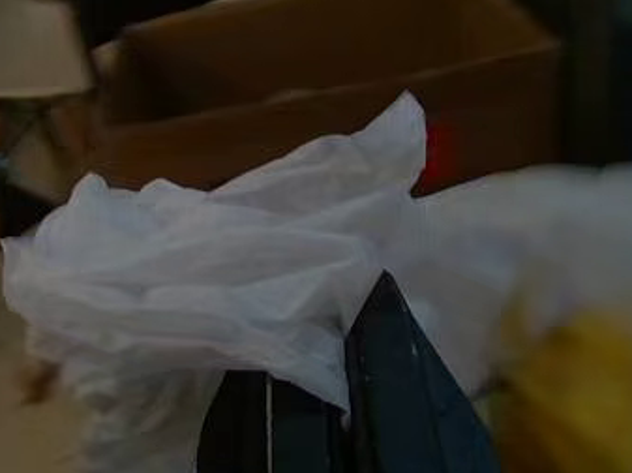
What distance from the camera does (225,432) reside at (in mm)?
75

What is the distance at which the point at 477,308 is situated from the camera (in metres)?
0.12

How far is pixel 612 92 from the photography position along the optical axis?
0.99 metres

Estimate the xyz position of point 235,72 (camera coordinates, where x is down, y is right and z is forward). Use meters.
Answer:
(-0.204, -0.100, 0.929)

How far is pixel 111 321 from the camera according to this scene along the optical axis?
3.41 inches

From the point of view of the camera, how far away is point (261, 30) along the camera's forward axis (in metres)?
0.90

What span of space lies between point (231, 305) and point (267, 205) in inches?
0.73

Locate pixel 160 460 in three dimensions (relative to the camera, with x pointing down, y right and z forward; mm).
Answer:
(29, -21, 103)

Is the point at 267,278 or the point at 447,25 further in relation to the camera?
the point at 447,25

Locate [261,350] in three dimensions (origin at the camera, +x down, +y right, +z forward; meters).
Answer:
(0.012, -0.006, 0.081)

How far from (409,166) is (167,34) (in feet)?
2.79

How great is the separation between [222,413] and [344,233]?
0.094 feet

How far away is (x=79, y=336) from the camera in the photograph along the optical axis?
0.282 ft

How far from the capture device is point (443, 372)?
8.0 cm

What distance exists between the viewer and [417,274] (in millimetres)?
118

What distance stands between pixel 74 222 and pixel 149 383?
0.083 feet

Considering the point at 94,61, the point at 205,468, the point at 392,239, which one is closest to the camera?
the point at 205,468

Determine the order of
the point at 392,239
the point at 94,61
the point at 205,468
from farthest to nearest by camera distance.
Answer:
the point at 94,61, the point at 392,239, the point at 205,468

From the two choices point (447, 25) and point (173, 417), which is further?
point (447, 25)

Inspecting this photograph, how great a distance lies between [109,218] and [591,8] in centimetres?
95.1

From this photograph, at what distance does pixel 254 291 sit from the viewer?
0.279ft

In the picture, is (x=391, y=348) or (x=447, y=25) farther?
(x=447, y=25)

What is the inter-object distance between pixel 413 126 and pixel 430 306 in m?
0.03
